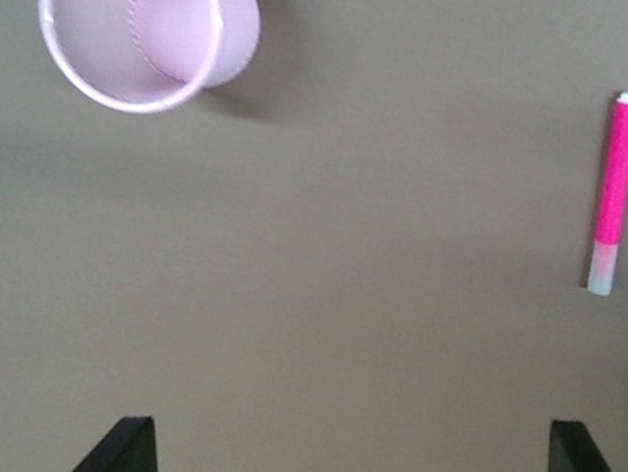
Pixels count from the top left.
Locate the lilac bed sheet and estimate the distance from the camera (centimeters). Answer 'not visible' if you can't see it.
not visible

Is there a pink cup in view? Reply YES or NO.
YES

